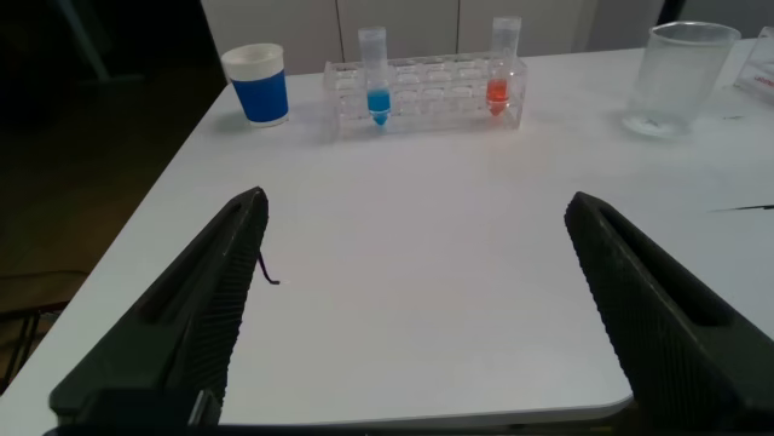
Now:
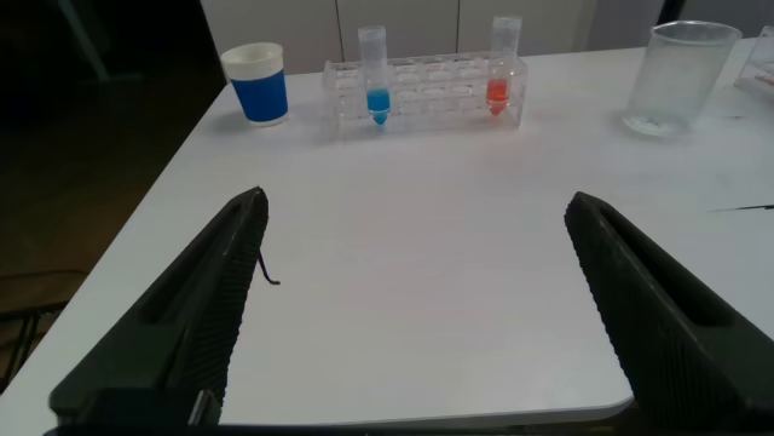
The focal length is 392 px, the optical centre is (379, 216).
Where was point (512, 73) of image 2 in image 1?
[511, 73]
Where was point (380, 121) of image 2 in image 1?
[380, 122]
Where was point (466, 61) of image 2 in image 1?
[466, 61]
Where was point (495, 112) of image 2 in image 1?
[495, 112]
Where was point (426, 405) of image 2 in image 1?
[426, 404]
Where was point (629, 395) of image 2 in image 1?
[628, 395]
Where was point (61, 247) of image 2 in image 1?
[61, 247]
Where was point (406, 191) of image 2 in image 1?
[407, 192]
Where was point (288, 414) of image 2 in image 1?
[288, 413]
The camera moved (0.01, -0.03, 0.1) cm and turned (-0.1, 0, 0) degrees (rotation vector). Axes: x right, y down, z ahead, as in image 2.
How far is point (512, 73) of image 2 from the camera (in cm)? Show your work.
Match in image 1: (511, 73)
Lens distortion: small
With the camera's turn undone = (511, 73) rotated by (0.1, 0, 0) degrees = (511, 72)
Parallax in x = 511 − 512 = -1 px, too small to triangulate
Depth by eye ≈ 45.2 cm
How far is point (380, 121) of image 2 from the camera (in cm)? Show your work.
Match in image 1: (380, 122)
Lens distortion: small
With the camera's turn undone = (380, 122) rotated by (0.1, 0, 0) degrees = (380, 121)
Parallax in x = 380 − 380 = 0 px, too small to triangulate
Depth by eye ≈ 48.2 cm
